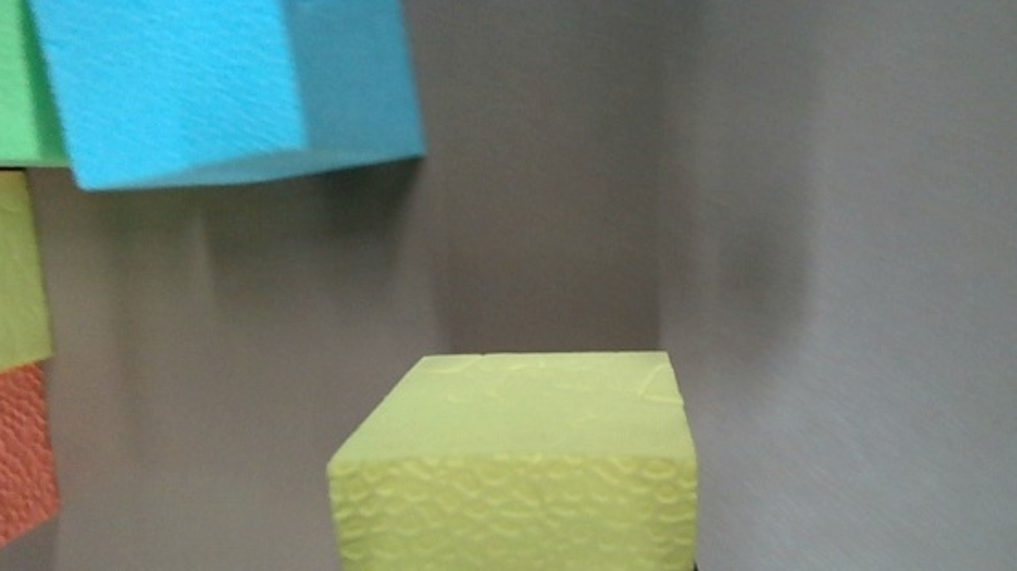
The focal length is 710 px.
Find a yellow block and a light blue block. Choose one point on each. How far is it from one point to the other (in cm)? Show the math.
Yellow block: pixel (513, 492), depth ≈ 10.8 cm
Light blue block: pixel (219, 15), depth ≈ 14.5 cm
Difference in the image plane ≈ 10.9 cm
Depth difference = 14.5 - 10.8 = 3.7 cm
Straight-line distance = √(difference in the image plane² + depth difference²) = √(10.9² + 3.7²) = 11.5 cm
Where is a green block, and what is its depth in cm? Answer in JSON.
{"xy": [26, 133], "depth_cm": 15.9}
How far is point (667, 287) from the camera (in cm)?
20.0
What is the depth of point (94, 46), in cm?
15.1
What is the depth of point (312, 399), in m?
0.226
